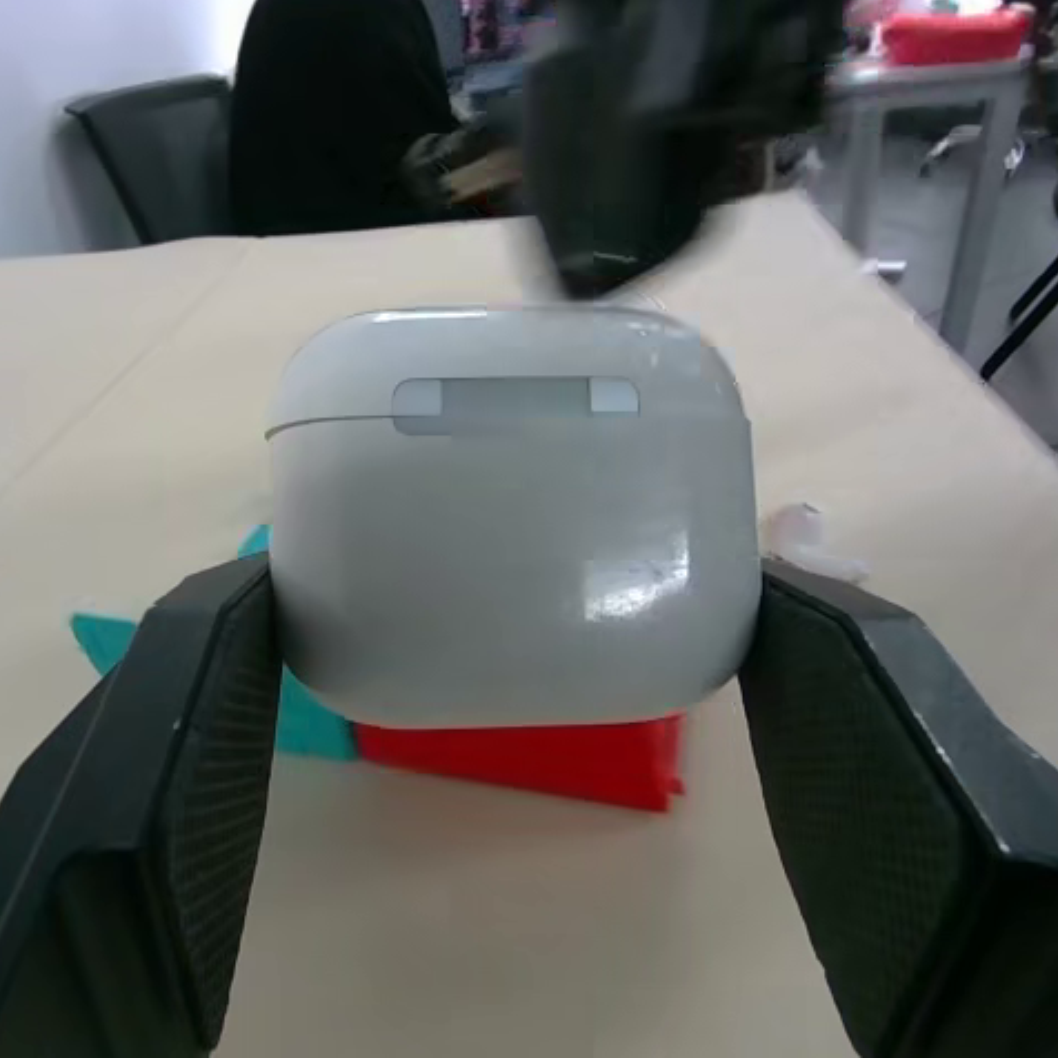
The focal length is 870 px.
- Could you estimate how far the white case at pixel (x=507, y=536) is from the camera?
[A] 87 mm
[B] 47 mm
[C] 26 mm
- A
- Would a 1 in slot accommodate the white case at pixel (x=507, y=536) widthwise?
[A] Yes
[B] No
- B
